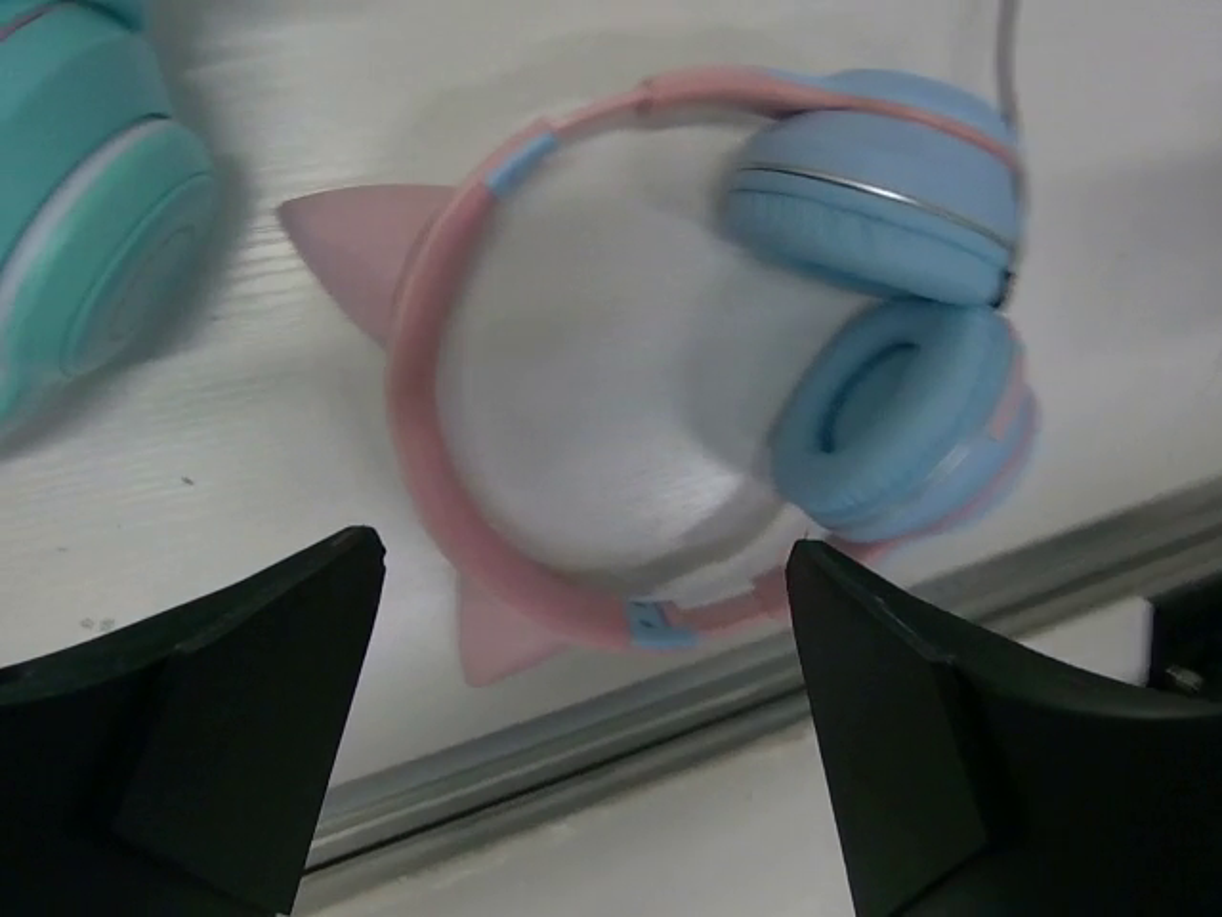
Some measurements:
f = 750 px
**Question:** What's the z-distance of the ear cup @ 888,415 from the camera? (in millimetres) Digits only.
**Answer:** 220

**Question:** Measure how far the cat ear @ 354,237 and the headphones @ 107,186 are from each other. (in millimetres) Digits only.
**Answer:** 81

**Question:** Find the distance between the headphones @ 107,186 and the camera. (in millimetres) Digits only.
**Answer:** 147

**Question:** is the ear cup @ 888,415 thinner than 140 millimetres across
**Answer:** Yes

